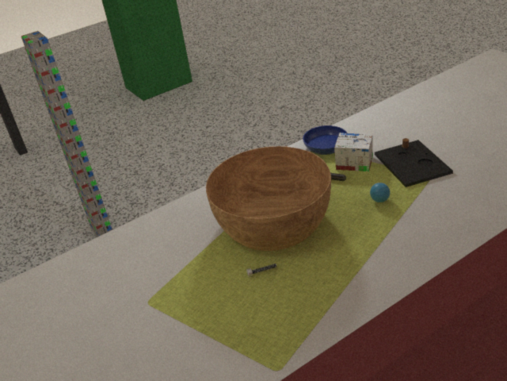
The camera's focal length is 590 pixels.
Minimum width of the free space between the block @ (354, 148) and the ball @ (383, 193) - 0.087 m
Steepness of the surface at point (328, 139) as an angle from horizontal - 0°
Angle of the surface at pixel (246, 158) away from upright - 3°
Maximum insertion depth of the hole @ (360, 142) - 0.003 m
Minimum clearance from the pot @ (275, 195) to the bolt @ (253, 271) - 0.034 m
